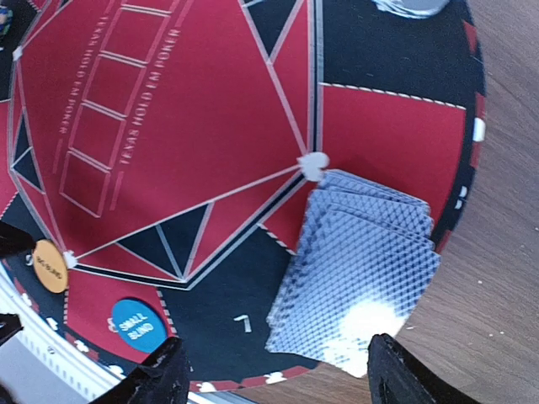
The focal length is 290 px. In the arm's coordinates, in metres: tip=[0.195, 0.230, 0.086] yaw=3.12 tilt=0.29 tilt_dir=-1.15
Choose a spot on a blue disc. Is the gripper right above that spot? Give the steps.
Blue disc: pixel (141, 327)
Where the gripper would land: (288, 299)
Gap right in the picture ≈ -0.114 m
Gap up in the picture ≈ -0.053 m
Picture right, in the arm's axes = (cos(yaw), sin(yaw)) = (cos(3.12), sin(3.12)) = (-1.000, 0.022)
Picture up, in the arm's axes = (-sin(yaw), cos(yaw)) = (-0.022, -1.000)
Move = gap right · picture right + gap up · picture up = -0.114 · (-1.000, 0.022) + (-0.053) · (-0.022, -1.000) = (0.115, 0.050) m
Target = tip + move = (0.195, 0.230) + (0.115, 0.050) = (0.310, 0.280) m
Length of the move = √(0.115² + 0.050²) = 0.125 m
Lined up (within 0.02 m)? 0.125 ≥ 0.02, so no
